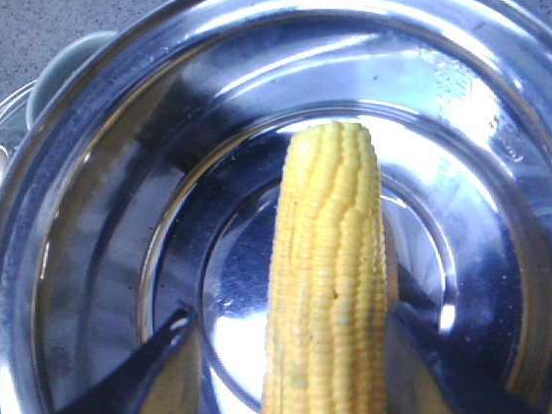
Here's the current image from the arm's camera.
**Question:** From the camera, how far is the spot at pixel (138,315)? Measure in cm.
**Answer:** 23.3

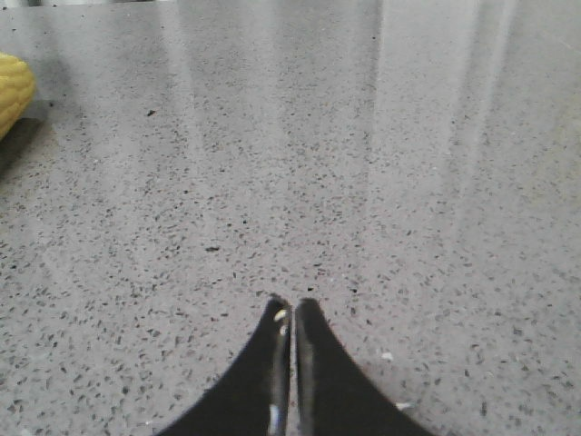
**Question:** From the camera, how far is the spot at pixel (14,208)? Measure in cm.
**Answer:** 22.2

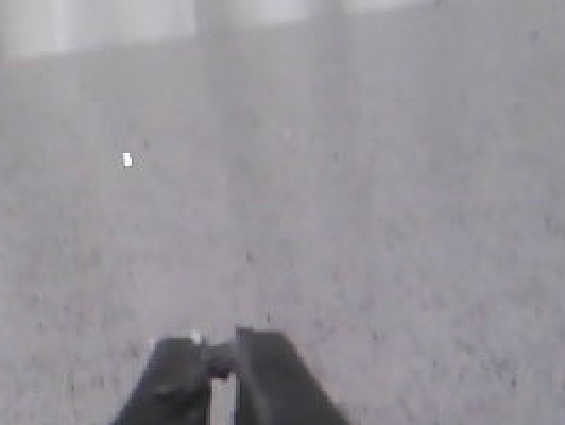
**Question:** From the camera, how far is the spot at pixel (156,260)? Measure in cm.
**Answer:** 37.4

